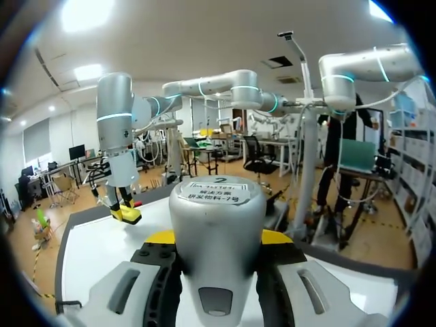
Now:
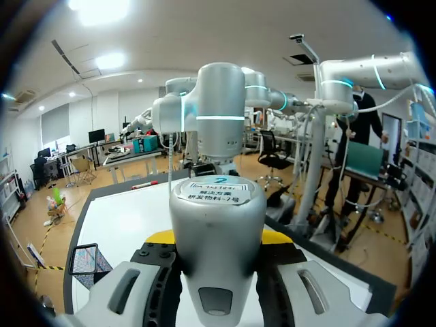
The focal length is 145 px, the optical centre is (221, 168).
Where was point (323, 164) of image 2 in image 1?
[316, 164]
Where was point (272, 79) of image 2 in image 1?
hidden
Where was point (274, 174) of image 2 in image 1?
[261, 180]
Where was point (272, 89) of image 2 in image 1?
[262, 90]
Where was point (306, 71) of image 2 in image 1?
[286, 73]
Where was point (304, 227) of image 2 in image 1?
[302, 231]
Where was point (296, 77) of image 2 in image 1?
[274, 80]
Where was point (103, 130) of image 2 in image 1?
[83, 146]
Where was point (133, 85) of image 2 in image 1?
hidden
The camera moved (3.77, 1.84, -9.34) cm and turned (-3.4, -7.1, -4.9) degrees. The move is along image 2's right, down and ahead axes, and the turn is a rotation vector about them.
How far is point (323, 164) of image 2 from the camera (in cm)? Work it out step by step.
In image 1: (316, 164)
Lens distortion: too large to triangulate
Depth ≈ 108.2 cm
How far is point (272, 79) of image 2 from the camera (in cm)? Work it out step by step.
In image 1: hidden, so can't triangulate
Depth ≈ 394.8 cm
